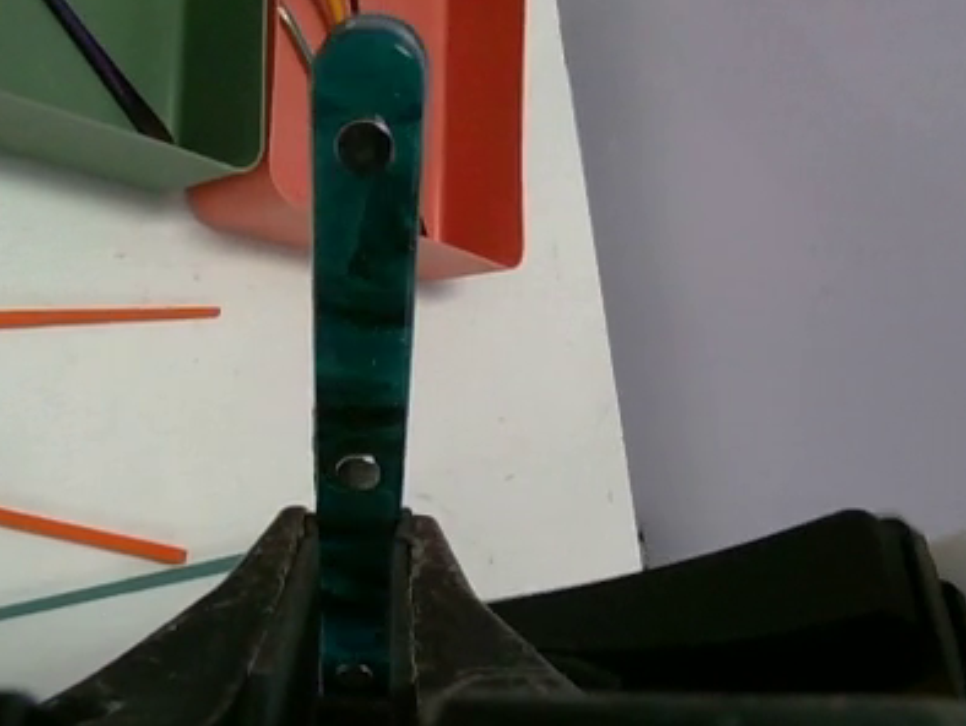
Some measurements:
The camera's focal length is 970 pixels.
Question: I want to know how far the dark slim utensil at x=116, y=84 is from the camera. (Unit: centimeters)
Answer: The camera is 40.3 centimeters from the dark slim utensil at x=116, y=84.

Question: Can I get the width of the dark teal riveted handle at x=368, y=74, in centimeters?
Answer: I'd put it at 1.2 centimeters.

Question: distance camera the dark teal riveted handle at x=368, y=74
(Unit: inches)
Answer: Depth: 4.3 inches.

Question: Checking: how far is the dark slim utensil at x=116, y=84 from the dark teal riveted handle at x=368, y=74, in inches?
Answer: It's about 13.1 inches.

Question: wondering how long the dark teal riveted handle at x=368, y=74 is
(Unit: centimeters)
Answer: I'd guess 9.2 centimeters.

